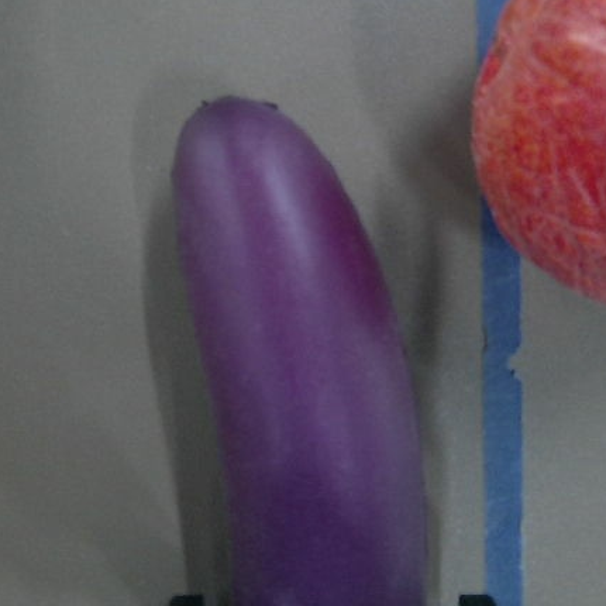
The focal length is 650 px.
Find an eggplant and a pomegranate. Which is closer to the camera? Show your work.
Eggplant: at (295, 323), depth ≈ 11.9 cm
Pomegranate: at (605, 97), depth ≈ 9.9 cm
Compare the depths: 9.9 < 11.9
Closer: pomegranate
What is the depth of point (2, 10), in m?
0.14
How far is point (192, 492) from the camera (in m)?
0.15
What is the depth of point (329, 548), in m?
0.12
